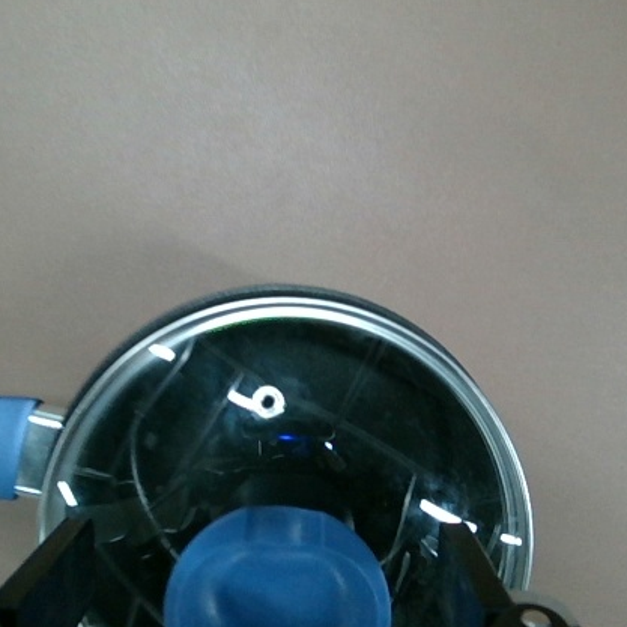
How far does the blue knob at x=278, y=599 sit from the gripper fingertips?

approximately 0.023 metres

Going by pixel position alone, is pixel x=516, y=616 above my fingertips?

no

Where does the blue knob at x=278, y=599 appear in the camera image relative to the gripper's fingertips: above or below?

below

